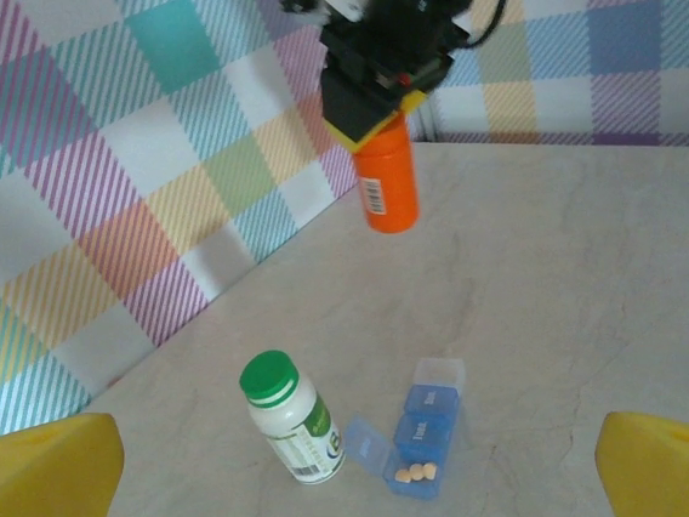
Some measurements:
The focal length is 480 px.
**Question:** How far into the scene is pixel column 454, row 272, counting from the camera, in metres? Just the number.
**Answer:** 0.529

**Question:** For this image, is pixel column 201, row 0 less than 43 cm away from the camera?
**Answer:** nope

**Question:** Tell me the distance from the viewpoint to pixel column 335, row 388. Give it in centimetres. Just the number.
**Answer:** 44.7

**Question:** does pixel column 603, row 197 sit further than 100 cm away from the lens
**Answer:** nope

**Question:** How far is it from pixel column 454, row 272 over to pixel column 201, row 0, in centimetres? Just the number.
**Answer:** 44.8

